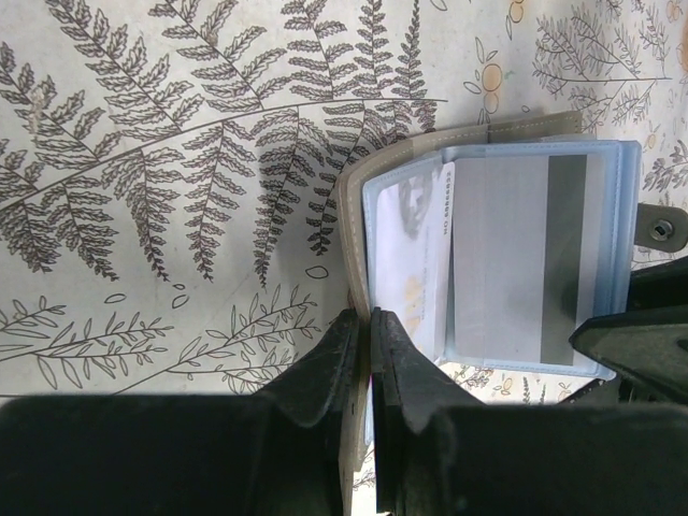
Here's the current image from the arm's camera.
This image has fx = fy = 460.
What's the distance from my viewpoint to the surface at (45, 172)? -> Roughly 4.3 in.
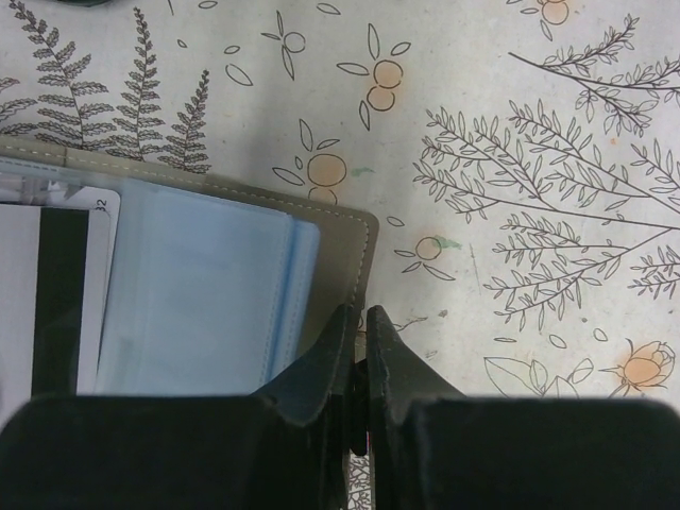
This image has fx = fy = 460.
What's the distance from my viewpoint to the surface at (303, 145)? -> Roughly 6.0 in.
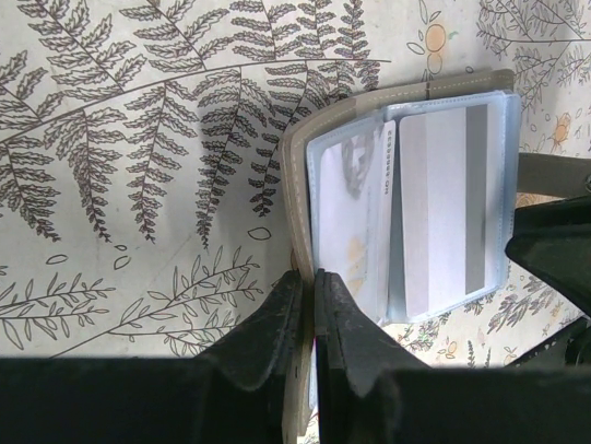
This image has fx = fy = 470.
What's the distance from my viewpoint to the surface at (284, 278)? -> Roughly 5.2 in.
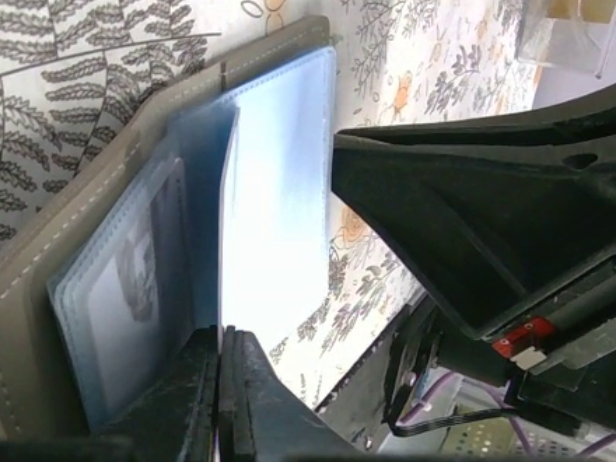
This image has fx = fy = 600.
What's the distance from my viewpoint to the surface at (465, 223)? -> Roughly 8.0 in.
